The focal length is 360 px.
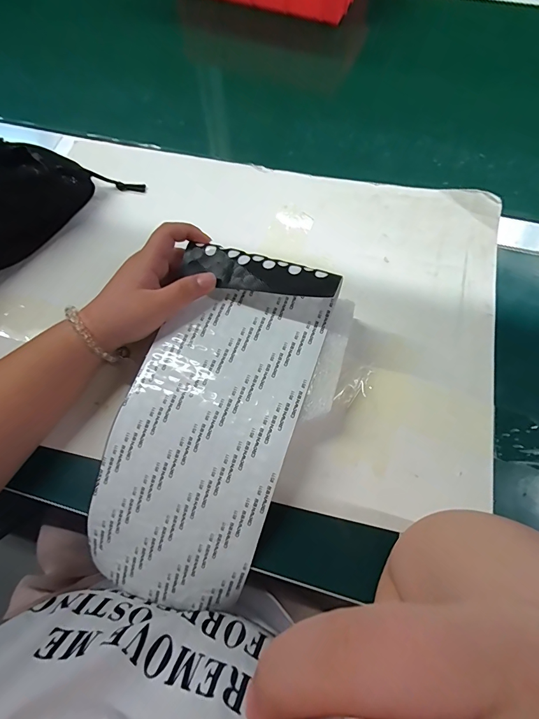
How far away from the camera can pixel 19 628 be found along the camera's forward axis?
239 mm

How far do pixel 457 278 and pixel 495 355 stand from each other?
0.083m

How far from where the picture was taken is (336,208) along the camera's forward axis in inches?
15.19

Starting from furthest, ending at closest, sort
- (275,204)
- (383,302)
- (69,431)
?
(275,204) → (383,302) → (69,431)

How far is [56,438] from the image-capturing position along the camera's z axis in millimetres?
310

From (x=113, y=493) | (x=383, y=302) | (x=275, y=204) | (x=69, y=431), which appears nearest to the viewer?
(x=113, y=493)

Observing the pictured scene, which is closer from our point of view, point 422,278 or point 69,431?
point 69,431

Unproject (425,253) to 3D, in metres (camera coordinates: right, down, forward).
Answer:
(0.159, -0.108, 0.365)

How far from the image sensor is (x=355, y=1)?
55.2 cm

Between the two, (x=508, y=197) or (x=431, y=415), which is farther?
(x=508, y=197)

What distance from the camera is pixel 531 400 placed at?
1.022ft

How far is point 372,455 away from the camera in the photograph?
0.301 m

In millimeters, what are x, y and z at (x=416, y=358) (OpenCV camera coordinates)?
(136, -1, 330)

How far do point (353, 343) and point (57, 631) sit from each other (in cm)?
30.5

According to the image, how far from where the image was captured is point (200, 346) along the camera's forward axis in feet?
0.964

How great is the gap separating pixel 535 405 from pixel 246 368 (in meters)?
0.252

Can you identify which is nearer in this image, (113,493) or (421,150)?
(113,493)

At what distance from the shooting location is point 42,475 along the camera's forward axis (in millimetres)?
308

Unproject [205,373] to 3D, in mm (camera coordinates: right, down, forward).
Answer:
(-51, 11, 287)

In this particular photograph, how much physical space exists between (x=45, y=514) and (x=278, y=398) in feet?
1.263

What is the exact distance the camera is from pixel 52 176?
0.360 metres

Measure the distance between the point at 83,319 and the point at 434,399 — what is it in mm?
306

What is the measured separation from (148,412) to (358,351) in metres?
0.188
